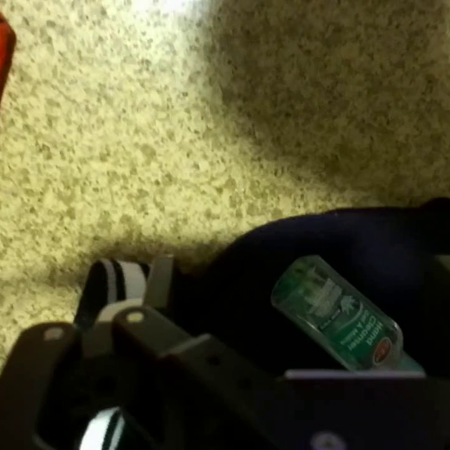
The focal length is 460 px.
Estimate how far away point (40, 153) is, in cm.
26.7
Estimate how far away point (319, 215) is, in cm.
26.7
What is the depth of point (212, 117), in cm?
27.1
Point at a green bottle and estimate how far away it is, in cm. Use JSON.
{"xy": [336, 309], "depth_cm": 25.7}
